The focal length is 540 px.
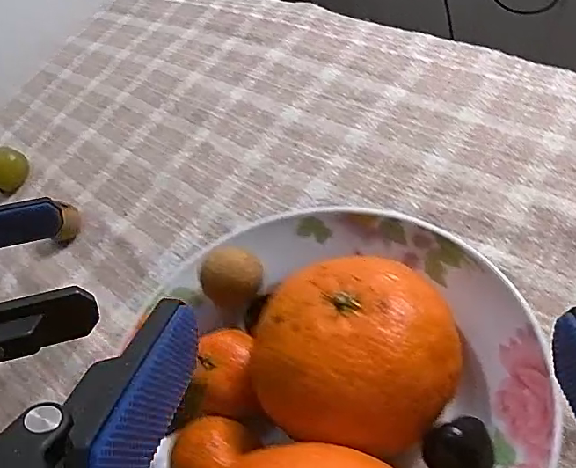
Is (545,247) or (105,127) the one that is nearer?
(545,247)

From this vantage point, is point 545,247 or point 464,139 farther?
point 464,139

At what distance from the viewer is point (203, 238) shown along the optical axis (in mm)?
296

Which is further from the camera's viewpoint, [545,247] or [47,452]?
[545,247]

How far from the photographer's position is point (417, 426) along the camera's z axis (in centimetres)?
16.6

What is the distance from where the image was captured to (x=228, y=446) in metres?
0.186

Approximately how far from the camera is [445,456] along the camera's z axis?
16.3cm

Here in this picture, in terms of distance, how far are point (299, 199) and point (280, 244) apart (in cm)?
5.3

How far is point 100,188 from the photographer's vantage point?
348 mm

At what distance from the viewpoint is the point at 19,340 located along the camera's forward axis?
6.32 inches

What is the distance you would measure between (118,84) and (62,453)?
0.379 metres

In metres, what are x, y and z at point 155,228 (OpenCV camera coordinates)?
(-0.078, -0.002, 0.312)

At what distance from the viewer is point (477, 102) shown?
0.286m

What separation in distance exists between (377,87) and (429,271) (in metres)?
0.146

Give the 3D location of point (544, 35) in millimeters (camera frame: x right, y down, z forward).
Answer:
(301, -232, 559)

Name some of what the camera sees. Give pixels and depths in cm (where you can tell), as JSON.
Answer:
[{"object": "small brown fruit", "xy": [69, 225]}, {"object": "green grape", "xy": [8, 168], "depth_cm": 37.0}, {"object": "floral bowl", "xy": [531, 351], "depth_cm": 17.6}, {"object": "tan walnut-like fruit", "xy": [232, 276], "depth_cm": 22.2}, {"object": "dark cherry", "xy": [456, 452], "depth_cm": 16.2}]

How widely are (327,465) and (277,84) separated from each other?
0.857 ft

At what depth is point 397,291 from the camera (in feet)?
0.583
